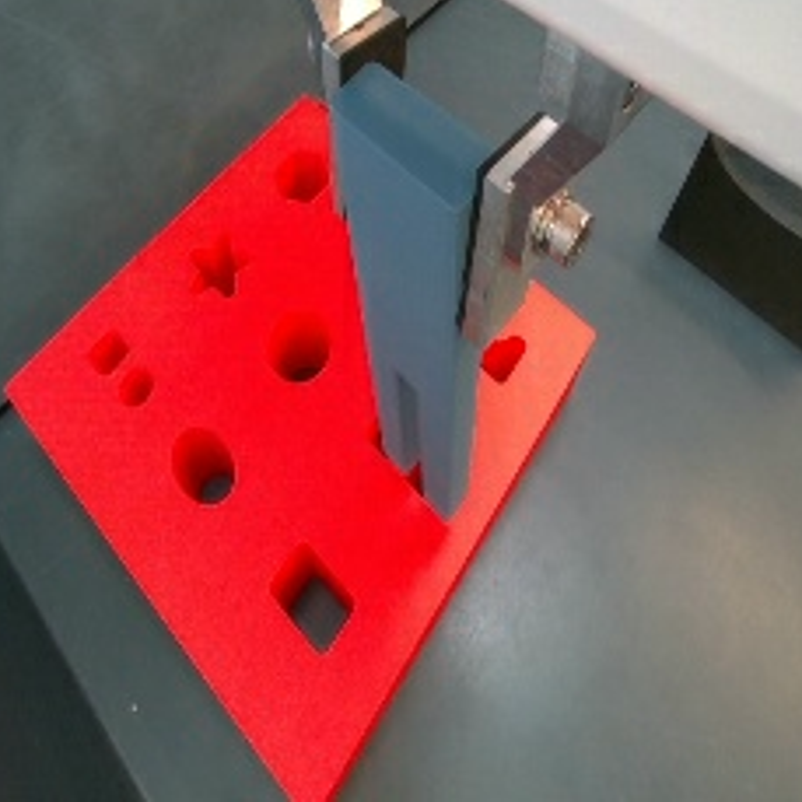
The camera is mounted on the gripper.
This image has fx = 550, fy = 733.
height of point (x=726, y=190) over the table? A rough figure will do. 5 cm.
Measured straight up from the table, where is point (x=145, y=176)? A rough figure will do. 3 cm.
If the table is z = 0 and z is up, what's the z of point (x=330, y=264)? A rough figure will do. 5 cm.
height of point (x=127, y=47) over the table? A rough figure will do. 8 cm.
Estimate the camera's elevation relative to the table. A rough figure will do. 30 cm.
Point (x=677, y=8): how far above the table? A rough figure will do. 26 cm.
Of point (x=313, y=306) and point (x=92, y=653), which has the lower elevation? Point (x=92, y=653).
